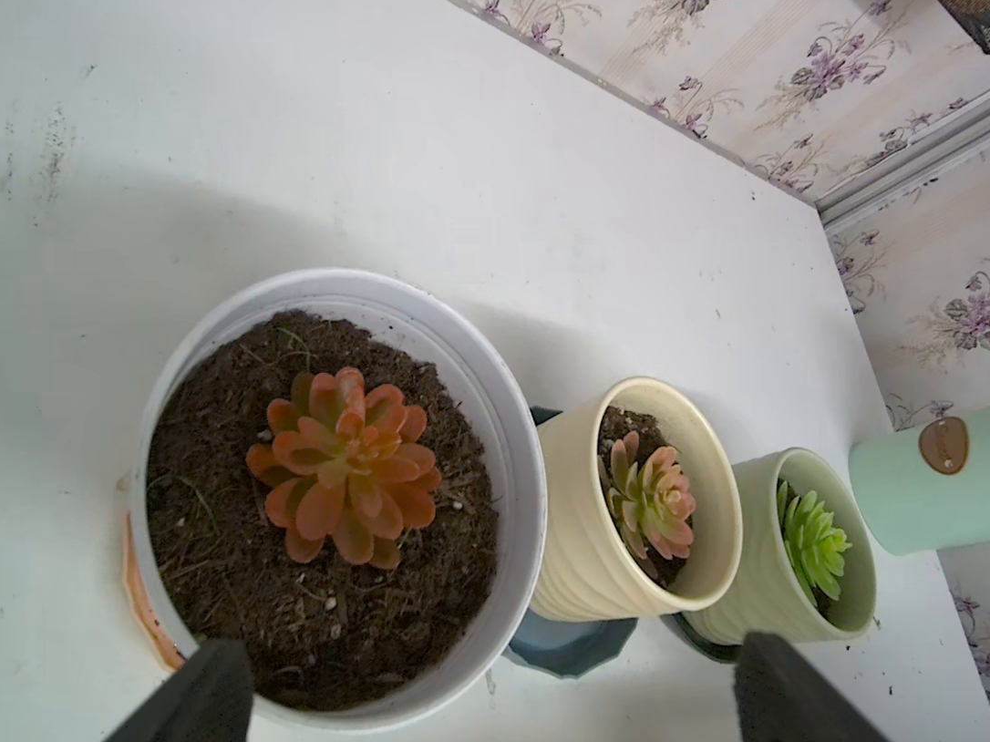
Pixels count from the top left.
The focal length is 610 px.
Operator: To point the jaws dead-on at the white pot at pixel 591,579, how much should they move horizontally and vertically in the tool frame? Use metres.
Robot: Right by 0.042 m / down by 0.135 m.
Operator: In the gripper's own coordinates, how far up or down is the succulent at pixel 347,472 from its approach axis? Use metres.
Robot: Down by 0.036 m.
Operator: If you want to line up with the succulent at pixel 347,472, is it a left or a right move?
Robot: Left.
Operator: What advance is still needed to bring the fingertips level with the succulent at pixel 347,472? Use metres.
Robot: 0.086 m.
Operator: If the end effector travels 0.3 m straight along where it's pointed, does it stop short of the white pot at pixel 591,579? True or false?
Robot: False.
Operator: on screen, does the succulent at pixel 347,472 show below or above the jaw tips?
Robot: Above.
